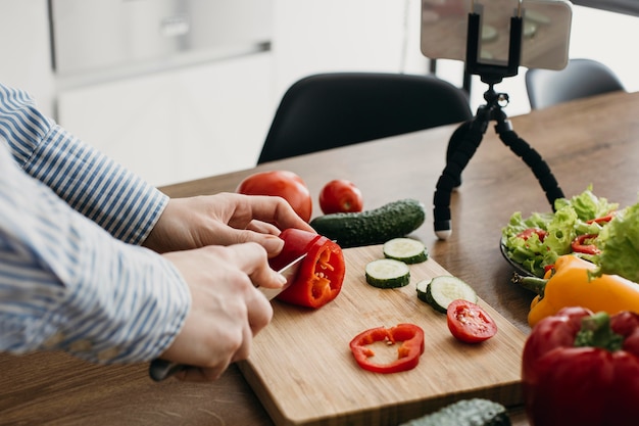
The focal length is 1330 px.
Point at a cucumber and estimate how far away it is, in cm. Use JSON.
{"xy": [372, 224], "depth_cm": 142.0}
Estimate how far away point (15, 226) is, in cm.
99.8
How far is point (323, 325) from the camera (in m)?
1.250
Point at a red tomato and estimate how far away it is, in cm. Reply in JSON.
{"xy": [280, 189], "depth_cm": 145.3}
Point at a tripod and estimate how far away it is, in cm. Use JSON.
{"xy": [480, 125], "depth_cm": 143.8}
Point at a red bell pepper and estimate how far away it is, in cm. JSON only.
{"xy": [311, 268], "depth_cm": 126.9}
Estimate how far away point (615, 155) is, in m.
1.665
